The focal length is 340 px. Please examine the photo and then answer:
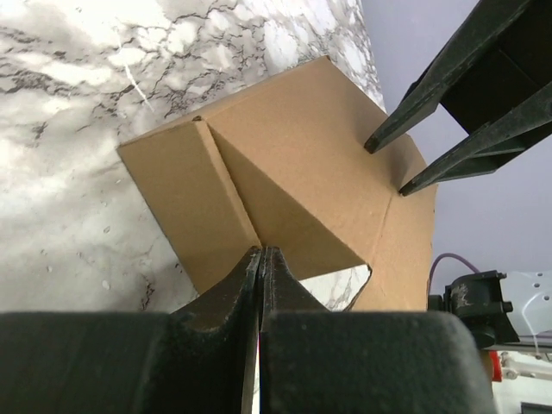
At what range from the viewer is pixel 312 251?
0.145m

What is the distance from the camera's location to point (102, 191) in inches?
5.86

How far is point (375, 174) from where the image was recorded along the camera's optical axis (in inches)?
7.54

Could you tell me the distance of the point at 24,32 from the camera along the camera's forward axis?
0.429 feet

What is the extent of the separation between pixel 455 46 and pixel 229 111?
0.418 ft

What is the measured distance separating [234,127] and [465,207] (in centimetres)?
68.7

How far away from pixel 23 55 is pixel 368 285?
16.1cm

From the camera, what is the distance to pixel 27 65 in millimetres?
130

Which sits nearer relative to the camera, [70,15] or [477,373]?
[477,373]

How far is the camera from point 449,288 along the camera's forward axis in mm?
485

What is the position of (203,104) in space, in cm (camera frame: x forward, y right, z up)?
(21.3, -4.8, 6.7)

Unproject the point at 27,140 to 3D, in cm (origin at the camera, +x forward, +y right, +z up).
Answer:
(12.6, -9.5, 2.7)

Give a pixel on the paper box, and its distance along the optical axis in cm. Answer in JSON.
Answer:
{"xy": [293, 181], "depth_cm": 14.2}

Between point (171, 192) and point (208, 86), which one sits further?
point (208, 86)

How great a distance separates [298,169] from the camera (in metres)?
0.149

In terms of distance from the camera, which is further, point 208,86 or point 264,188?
point 208,86

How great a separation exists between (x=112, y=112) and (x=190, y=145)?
0.053m

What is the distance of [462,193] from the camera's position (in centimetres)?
68.8
